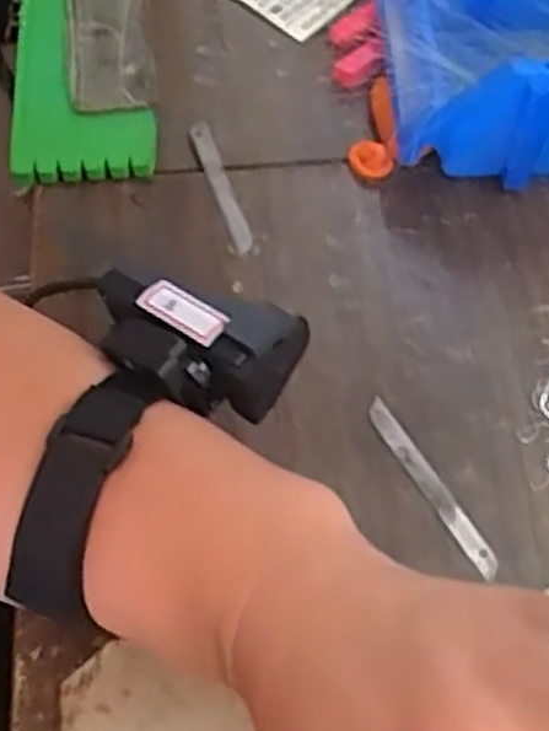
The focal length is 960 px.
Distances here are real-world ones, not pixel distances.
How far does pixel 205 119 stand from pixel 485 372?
19.0 centimetres

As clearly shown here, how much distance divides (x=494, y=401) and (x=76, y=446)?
181 mm

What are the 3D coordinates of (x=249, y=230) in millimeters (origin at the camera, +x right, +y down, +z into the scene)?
(-11, -64, 445)

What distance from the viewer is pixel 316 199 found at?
460 mm

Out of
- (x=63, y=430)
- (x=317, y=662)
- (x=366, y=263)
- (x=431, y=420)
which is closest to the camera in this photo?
(x=317, y=662)

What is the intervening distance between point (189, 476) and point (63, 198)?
0.647ft

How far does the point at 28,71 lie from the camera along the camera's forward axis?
461 millimetres

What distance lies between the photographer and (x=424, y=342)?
0.419 metres

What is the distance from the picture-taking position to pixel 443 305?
431 millimetres

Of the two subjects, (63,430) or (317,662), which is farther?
(63,430)

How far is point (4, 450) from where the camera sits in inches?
12.95

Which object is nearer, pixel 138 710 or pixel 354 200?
pixel 138 710

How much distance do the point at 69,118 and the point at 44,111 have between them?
1.2cm

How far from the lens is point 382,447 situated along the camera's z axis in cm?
39.6

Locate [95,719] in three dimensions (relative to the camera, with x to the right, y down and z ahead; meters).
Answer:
(-0.062, 0.122, 0.343)

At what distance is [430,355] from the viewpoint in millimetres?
415

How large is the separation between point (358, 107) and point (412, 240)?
0.085m

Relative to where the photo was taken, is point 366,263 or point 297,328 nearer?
point 297,328

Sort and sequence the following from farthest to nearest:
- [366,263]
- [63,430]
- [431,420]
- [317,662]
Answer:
1. [366,263]
2. [431,420]
3. [63,430]
4. [317,662]

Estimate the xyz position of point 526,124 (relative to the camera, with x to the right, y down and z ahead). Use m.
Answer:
(0.112, -0.107, 0.418)

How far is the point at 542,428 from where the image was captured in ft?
1.322

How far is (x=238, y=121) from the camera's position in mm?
479

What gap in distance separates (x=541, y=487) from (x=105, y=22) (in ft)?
1.016
